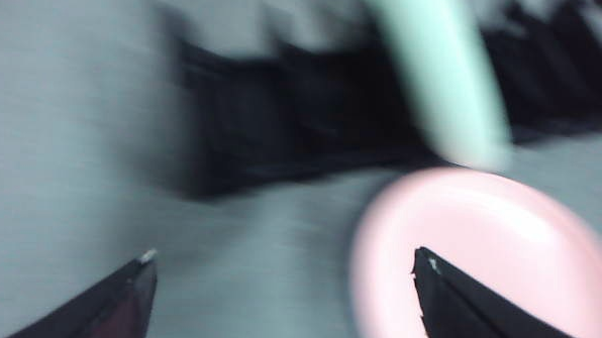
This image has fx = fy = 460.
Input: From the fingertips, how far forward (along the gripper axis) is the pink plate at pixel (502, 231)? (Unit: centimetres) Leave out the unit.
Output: 22.3
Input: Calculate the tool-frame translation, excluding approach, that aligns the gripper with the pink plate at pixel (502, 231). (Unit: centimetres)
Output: right: 17.4, down: 11.9
